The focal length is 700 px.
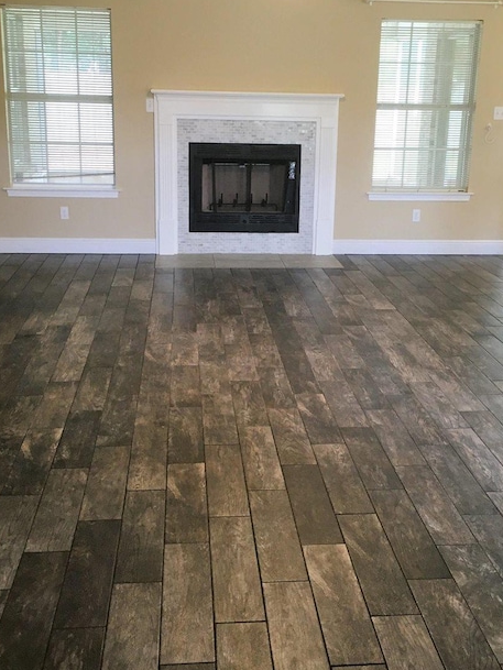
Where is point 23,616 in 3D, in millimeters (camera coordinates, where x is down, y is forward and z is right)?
(797, 2061, -645)

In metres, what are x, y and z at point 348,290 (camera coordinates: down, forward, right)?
(-0.35, 5.52, 0.76)

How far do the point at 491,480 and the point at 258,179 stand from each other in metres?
4.39

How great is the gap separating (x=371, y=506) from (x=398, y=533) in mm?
180

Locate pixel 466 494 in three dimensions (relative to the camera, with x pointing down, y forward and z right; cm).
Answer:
(61, 270, 82)

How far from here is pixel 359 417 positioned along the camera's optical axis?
11.0ft

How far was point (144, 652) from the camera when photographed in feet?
6.34

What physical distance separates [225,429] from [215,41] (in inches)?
165

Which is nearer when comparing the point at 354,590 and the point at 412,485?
the point at 354,590

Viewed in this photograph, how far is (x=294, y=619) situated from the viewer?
6.74 feet

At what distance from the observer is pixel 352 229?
6.73 meters

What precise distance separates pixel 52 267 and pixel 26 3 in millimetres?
2257

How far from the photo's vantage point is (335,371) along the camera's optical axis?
389 cm

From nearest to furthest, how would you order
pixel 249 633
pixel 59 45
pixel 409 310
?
pixel 249 633, pixel 409 310, pixel 59 45

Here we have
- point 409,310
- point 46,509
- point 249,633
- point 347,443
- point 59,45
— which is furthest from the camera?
point 59,45

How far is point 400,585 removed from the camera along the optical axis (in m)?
2.20

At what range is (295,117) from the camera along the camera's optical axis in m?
6.32

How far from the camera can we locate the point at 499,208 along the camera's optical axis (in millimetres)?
6771

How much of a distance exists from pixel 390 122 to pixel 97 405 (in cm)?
435

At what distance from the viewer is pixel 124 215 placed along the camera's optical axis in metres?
6.52

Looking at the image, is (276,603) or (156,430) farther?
(156,430)

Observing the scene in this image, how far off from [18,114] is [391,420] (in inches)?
182

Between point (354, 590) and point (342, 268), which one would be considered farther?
point (342, 268)
